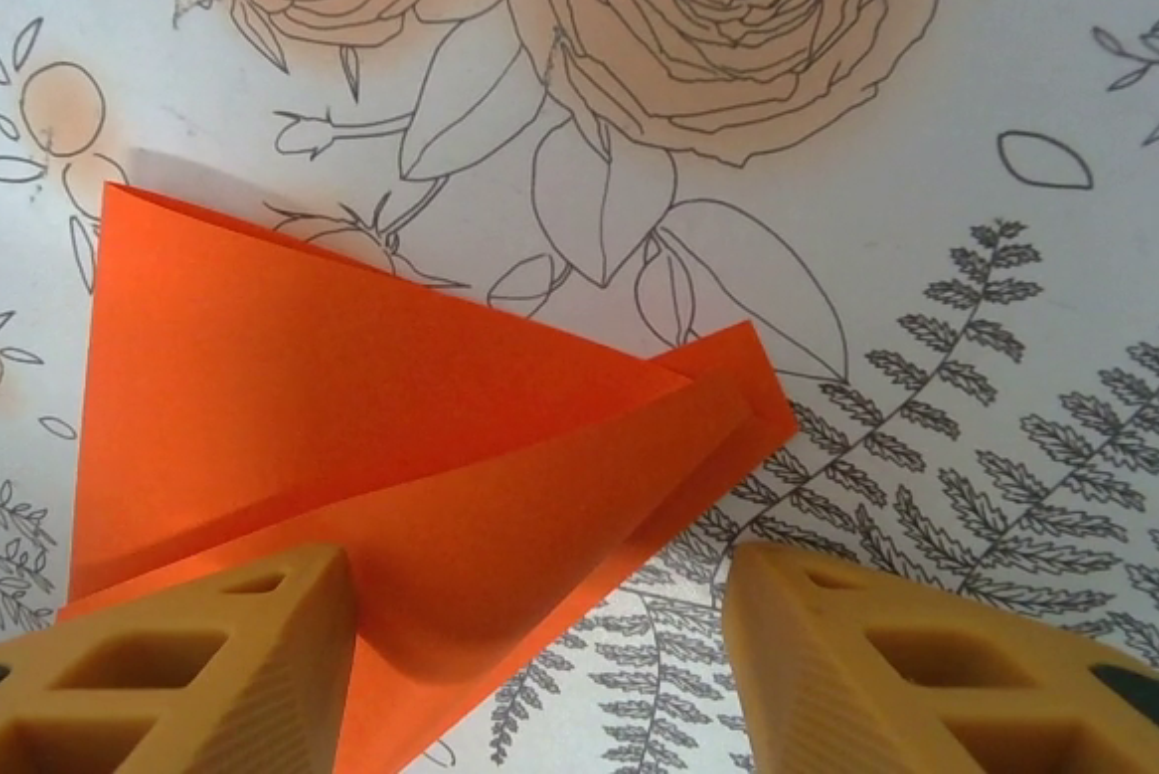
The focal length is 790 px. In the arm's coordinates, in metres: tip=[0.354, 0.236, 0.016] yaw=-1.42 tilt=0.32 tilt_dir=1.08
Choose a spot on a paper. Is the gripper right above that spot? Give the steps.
Paper: at (360, 396)
Where the gripper would land: (545, 580)
Error right in the picture ≈ -0.023 m
Error up in the picture ≈ 0.022 m
Picture right, in the arm's axes = (cos(yaw), sin(yaw)) = (cos(-1.42), sin(-1.42)) = (0.150, -0.989)
Picture up, in the arm's axes = (-sin(yaw), cos(yaw)) = (0.989, 0.150)
Move = error right × picture right + error up × picture up = -0.023 × (0.150, -0.989) + 0.022 × (0.989, 0.150) = (0.018, 0.026) m
Goal = tip + move = (0.354, 0.236) + (0.018, 0.026) = (0.372, 0.262) m
Distance to move = √(0.018² + 0.026²) = 0.032 m
Lined up (within 0.02 m)? 0.032 ≥ 0.02, so no
